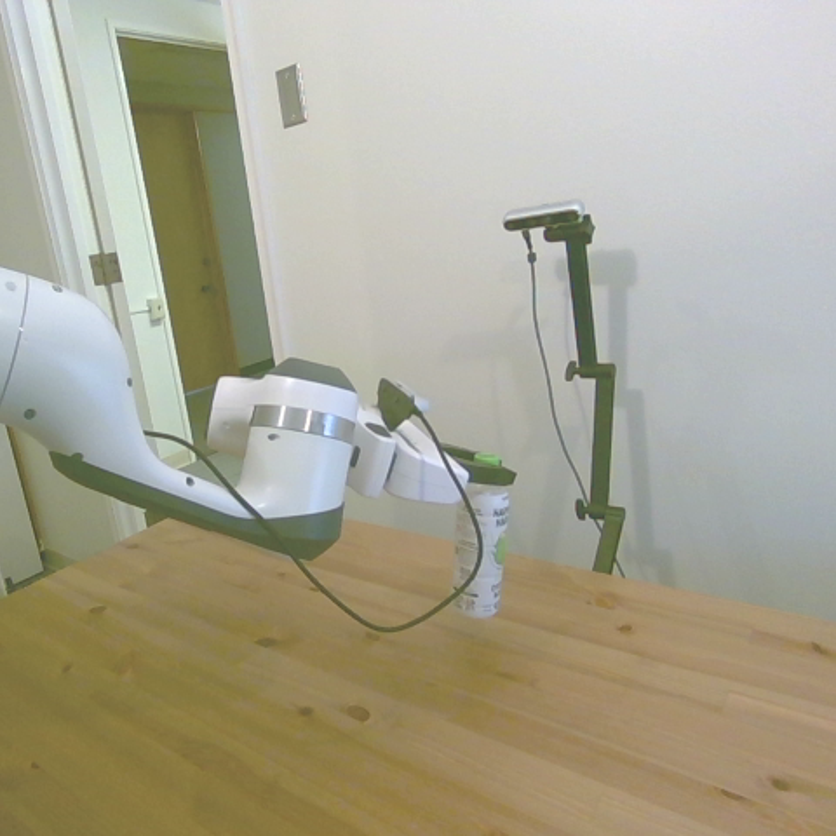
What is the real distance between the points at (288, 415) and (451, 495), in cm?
19.2
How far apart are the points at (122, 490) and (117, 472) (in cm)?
1.5
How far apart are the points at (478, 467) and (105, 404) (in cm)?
42.4
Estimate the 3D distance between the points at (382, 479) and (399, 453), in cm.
3.1
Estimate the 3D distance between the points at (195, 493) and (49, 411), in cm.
13.1
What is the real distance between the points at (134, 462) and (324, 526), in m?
0.18
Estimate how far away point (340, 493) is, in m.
0.62
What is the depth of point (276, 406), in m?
0.60
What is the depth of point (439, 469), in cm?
66.8
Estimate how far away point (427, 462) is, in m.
0.67
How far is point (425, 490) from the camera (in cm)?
67.2
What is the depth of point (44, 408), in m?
0.47
